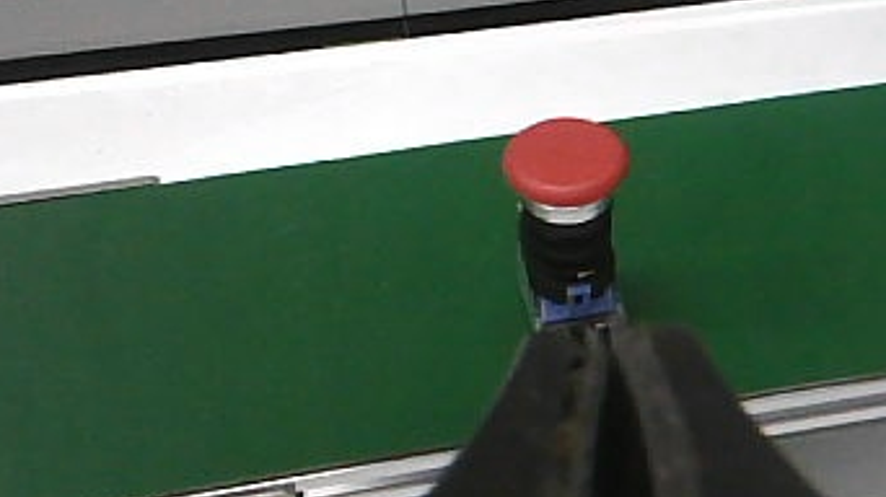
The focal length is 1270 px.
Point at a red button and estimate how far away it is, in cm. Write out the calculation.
Position in the image: (566, 164)
Endpoints: (503, 163), (628, 163)
Size in the image = 628 - 503 = 125 px
Physical size ≈ 3.8 cm
Depth = focal length × physical size / size in the image = 1270 × 3.8 / 125 = 38.6 cm
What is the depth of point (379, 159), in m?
0.506
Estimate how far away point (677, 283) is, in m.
0.447
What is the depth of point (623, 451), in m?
0.109
